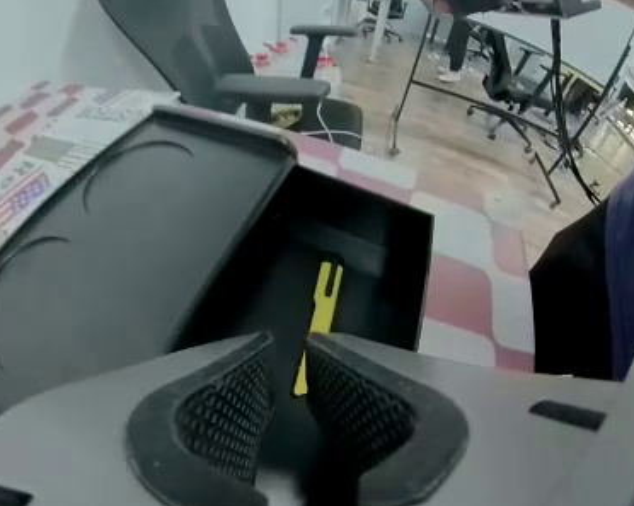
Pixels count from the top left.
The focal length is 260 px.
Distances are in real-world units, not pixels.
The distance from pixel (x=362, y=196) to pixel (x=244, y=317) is 12 cm.
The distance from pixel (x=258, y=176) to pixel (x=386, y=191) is 15 cm.
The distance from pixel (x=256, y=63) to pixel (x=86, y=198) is 129 cm.
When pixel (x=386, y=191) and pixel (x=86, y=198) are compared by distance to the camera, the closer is pixel (x=86, y=198).
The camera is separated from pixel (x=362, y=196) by 18 cm.
